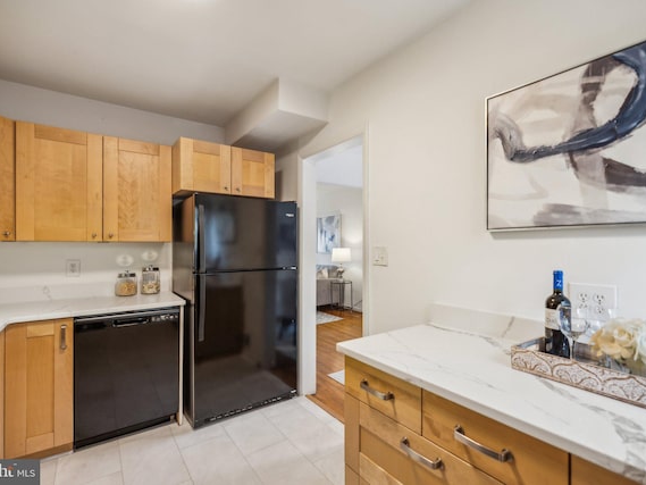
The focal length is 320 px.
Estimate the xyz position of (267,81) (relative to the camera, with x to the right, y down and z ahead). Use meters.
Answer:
(-0.39, -1.12, 2.22)

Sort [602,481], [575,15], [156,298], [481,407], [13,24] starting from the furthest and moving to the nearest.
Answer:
[156,298]
[13,24]
[575,15]
[481,407]
[602,481]

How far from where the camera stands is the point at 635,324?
85 cm

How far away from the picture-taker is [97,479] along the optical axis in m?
1.74

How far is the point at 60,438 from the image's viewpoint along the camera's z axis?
192cm

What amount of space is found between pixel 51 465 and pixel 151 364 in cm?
70

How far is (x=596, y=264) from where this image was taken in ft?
3.63

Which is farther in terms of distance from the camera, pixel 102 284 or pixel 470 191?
pixel 102 284

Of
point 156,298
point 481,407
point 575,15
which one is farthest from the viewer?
point 156,298

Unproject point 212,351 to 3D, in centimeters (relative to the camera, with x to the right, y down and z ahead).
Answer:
(-79, 78, 228)

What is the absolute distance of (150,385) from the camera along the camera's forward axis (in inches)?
86.3

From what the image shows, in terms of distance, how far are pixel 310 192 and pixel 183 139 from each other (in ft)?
3.49

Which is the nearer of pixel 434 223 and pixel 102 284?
pixel 434 223

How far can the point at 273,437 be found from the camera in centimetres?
213

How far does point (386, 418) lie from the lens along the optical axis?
3.67 ft

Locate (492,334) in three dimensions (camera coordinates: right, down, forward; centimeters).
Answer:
(73, 39, 137)

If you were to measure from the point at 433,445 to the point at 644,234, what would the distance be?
0.94 meters

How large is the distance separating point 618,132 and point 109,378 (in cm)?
282

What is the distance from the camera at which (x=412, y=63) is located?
1.77m

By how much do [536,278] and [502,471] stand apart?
2.45 feet

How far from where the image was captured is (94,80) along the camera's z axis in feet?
7.25

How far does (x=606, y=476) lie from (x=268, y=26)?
2.09 meters
